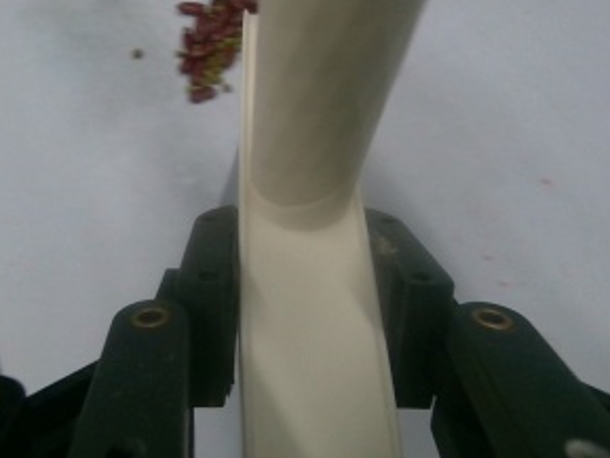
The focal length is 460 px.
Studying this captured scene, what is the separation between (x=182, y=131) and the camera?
221mm

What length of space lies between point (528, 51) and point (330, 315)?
0.218m

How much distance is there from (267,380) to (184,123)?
175 mm

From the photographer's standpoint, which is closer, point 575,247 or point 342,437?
point 342,437

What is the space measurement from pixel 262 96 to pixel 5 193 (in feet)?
0.600

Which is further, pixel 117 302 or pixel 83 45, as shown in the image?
pixel 83 45

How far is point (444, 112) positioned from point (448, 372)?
17.3cm

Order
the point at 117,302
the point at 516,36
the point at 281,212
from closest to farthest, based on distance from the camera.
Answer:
the point at 281,212 < the point at 117,302 < the point at 516,36

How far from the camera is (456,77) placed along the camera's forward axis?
23.5 cm

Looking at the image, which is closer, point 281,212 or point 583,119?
point 281,212

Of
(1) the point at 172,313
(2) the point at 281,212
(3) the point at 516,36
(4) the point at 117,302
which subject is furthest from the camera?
(3) the point at 516,36

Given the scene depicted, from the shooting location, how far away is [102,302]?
180 millimetres

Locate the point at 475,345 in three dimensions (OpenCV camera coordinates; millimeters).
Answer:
(24, 17, 68)

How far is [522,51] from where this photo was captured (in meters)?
0.243

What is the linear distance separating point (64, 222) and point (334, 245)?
6.11 inches

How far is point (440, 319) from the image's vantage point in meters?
0.080

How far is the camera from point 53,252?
0.191 m

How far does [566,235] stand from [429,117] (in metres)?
0.077

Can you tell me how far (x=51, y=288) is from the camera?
183mm

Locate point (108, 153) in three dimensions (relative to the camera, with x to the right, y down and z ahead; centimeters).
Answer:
(-9.6, -3.7, 21.6)

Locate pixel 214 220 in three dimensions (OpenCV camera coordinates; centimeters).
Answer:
(-2.1, -0.2, 10.2)

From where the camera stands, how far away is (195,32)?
25.3 cm

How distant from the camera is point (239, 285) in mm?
86
